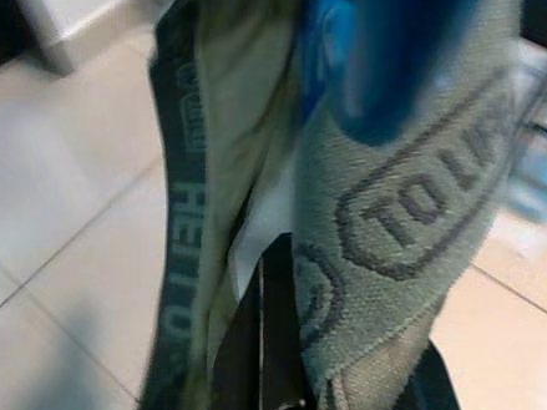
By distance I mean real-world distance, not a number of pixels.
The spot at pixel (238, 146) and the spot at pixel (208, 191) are 1.5 cm apart.
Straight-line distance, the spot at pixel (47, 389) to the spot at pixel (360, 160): 90.5 cm.
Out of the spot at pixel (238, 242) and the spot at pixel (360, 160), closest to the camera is the spot at pixel (360, 160).
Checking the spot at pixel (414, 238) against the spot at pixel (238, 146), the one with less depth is the spot at pixel (414, 238).
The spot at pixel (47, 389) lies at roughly 82.9 cm from the camera.
